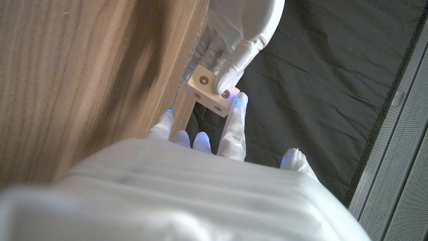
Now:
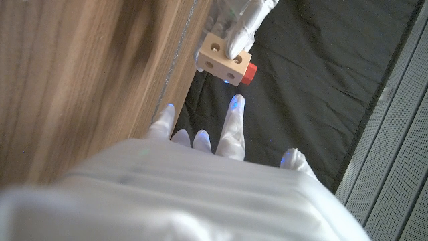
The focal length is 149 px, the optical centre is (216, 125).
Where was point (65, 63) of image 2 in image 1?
[93, 71]
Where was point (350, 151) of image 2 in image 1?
[364, 157]
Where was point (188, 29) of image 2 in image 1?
[198, 39]
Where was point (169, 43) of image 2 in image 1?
[181, 52]
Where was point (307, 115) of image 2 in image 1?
[316, 121]
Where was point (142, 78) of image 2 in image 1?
[157, 86]
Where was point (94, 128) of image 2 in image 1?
[113, 133]
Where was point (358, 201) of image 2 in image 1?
[375, 212]
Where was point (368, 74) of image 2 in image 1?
[379, 78]
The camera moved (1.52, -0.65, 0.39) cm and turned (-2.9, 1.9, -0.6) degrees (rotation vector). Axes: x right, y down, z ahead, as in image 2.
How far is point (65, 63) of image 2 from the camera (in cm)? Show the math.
Match in image 1: (93, 71)
Lens distortion: small, but non-square pixels can throw off triangulation
Depth by eye ≈ 16.0 cm
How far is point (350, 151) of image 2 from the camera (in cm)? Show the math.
Match in image 1: (364, 157)
Lens distortion: small
Corrected for the turn = (364, 157) rotated by (2.9, -1.9, 0.6) degrees = (353, 150)
Disparity in x = 353 − 350 = 3 px, too small to triangulate
Depth by eye ≈ 70.6 cm
